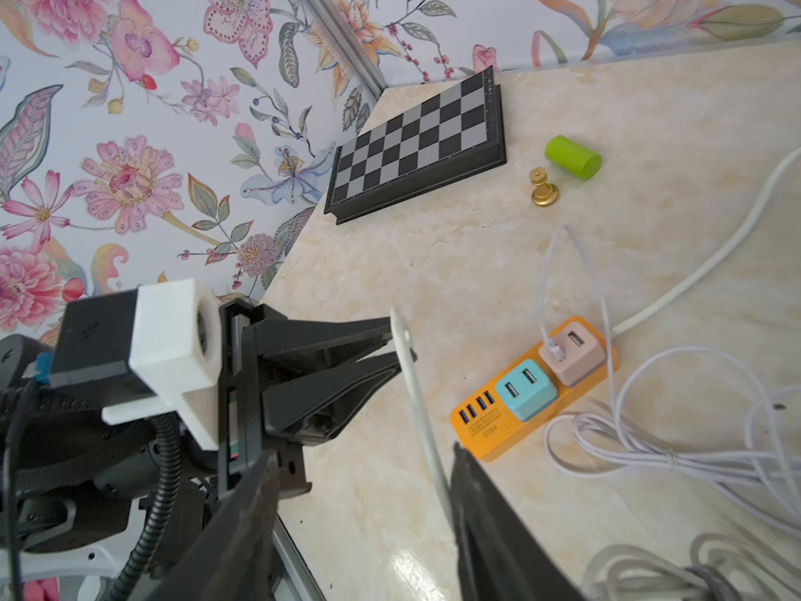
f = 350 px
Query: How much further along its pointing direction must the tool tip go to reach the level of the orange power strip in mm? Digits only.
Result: 172
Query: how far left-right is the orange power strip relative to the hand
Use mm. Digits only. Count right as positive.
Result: +122
